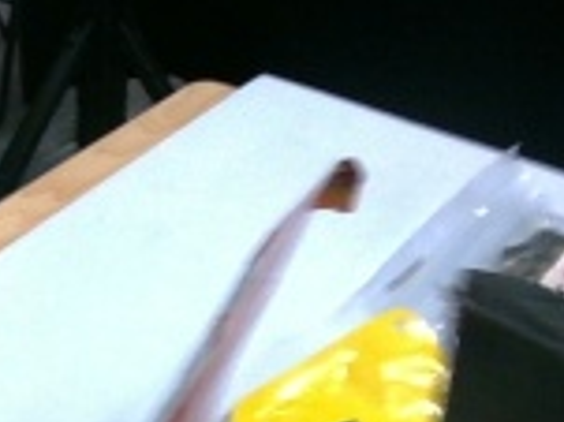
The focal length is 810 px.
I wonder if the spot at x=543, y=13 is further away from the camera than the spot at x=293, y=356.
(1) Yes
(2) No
1
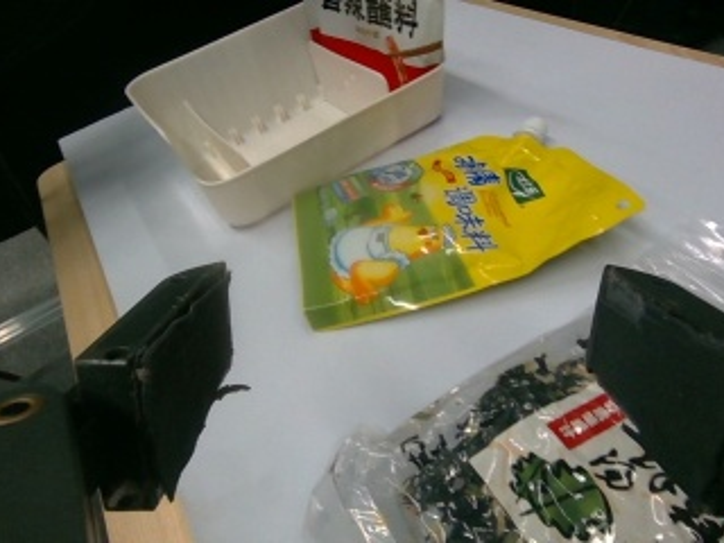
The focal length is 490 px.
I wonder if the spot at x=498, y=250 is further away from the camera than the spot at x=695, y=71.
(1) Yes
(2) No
2
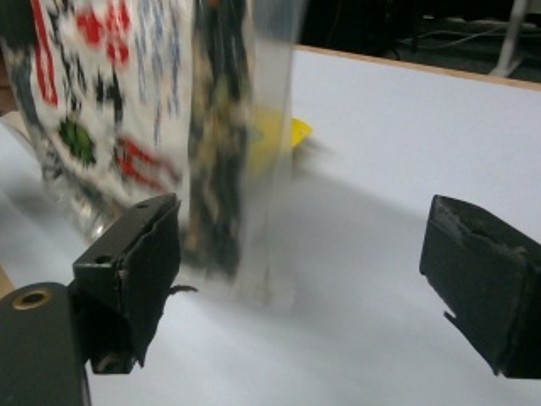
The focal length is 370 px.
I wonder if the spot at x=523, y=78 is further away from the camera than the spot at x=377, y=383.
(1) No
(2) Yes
2
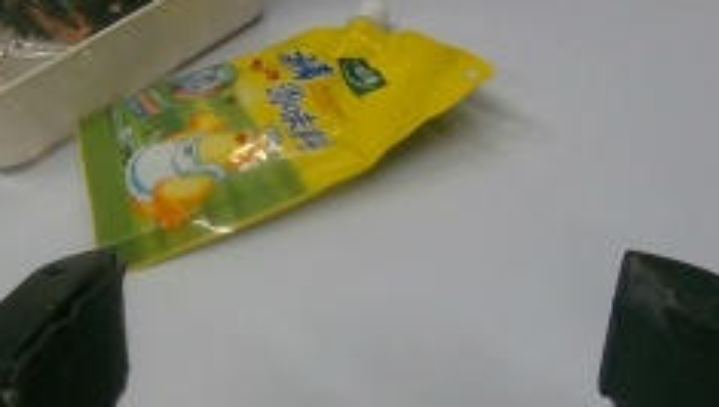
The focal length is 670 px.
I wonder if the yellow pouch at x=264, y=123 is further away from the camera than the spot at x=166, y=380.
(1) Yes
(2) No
1
